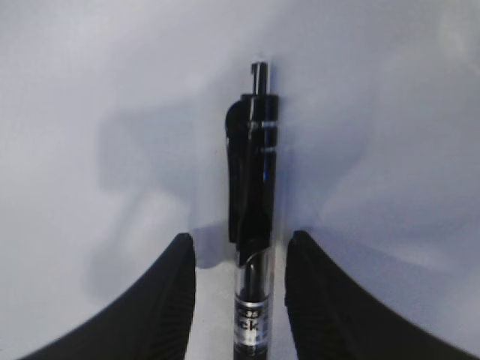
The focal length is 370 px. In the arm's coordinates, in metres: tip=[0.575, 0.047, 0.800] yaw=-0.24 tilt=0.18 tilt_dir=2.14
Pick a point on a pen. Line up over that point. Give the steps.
Pen: pixel (250, 121)
Going straight down, the gripper lands at: (238, 243)
Gap right in the picture ≈ 0.004 m
Gap up in the picture ≈ 0.041 m
Picture right, in the arm's axes = (cos(yaw), sin(yaw)) = (cos(-0.24), sin(-0.24)) = (0.971, -0.238)
Picture up, in the arm's axes = (-sin(yaw), cos(yaw)) = (0.238, 0.971)
Move = gap right · picture right + gap up · picture up = 0.004 · (0.971, -0.238) + 0.041 · (0.238, 0.971) = (0.014, 0.039) m
Goal = tip + move = (0.575, 0.047) + (0.014, 0.039) = (0.589, 0.086) m
Length of the move = √(0.014² + 0.039²) = 0.041 m
Lined up to begin with (within 0.02 m)? 0.041 ≥ 0.02, so no
